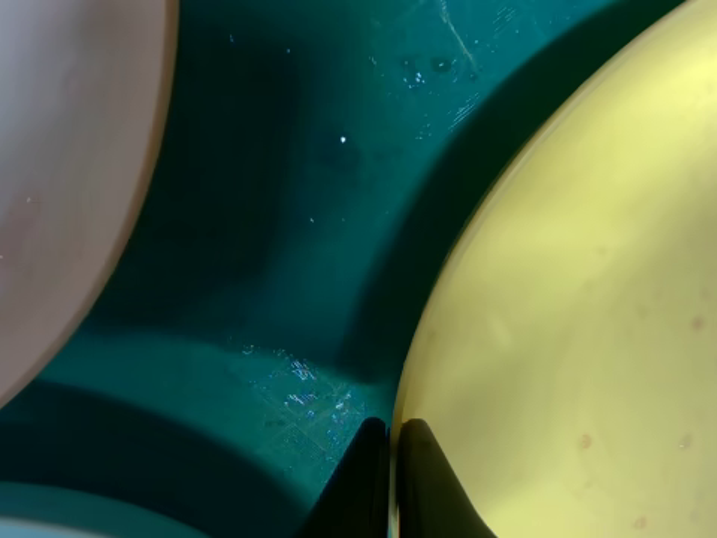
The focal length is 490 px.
viewer distance to the spot at pixel column 36, row 425 (centimeters):
10.3
closest between the spot at pixel column 145, row 47 and the yellow-green plate at column 660, row 299:
spot at pixel column 145, row 47
sensor-to-spot at pixel column 324, row 365 distance (centimeters):
10.6
